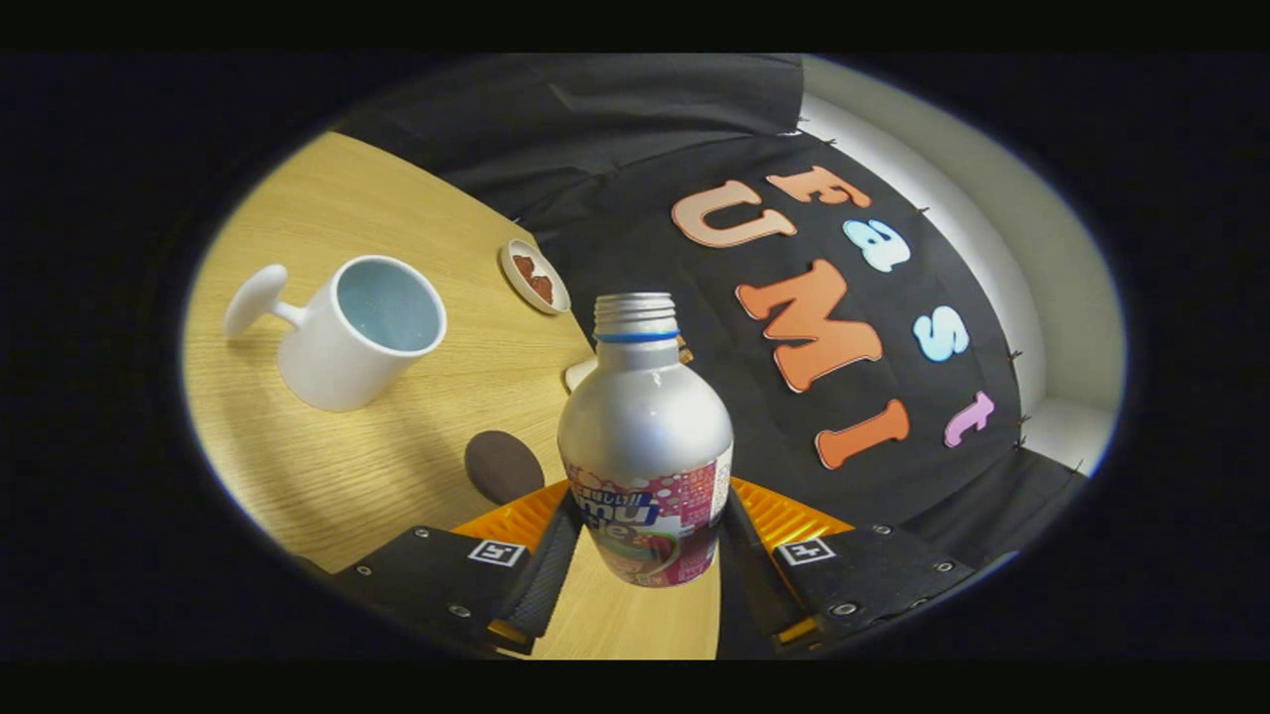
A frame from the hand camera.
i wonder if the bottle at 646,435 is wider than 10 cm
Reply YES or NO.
NO

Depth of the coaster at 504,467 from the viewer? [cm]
27.0 cm

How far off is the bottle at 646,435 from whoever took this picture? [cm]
9.8 cm

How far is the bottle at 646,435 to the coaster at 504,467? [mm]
231 mm

